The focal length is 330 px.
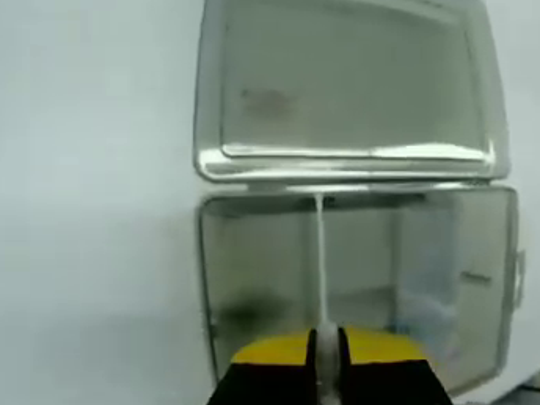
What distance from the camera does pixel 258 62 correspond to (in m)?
0.136

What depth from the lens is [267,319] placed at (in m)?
0.169

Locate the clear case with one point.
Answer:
(357, 291)

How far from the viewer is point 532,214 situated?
210 millimetres

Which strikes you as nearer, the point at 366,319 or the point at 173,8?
the point at 173,8

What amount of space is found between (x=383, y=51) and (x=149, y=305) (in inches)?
7.15

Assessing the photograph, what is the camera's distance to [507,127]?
202mm

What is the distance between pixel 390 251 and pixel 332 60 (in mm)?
110

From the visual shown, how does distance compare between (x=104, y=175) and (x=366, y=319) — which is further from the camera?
(x=366, y=319)

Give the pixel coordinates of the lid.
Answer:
[346, 55]

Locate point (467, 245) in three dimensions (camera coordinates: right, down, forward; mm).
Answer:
(126, 30, 187)

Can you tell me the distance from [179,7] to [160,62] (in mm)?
34

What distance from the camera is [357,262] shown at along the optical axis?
0.584 ft

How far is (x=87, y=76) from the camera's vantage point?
5.80 inches

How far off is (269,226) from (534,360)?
29.4 cm

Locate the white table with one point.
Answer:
(8, 132)

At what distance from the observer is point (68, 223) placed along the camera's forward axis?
5.83 inches

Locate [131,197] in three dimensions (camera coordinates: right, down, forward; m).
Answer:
(-0.069, -0.002, 0.155)

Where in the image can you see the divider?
(327,339)

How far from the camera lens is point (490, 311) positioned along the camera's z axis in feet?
0.519

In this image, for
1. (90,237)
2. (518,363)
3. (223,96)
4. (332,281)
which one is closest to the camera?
(223,96)
